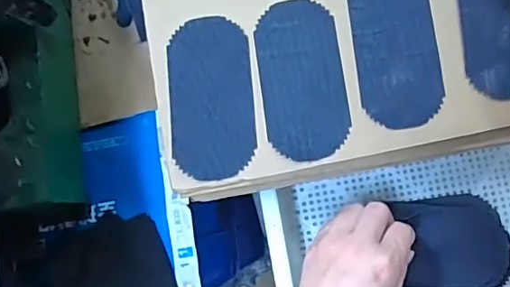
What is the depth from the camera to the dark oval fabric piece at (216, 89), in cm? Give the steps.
Opposite edges: (209, 16), (216, 181)
Physical span across the line of sight ≈ 13.4 cm
Span in pixels = √((216 − 209)² + (181 − 16)²) = 165 px
Focal length ≈ 510 px
Distance = focal length × physical span / span in pixels = 510 × 13.4 / 165 = 41.4 cm
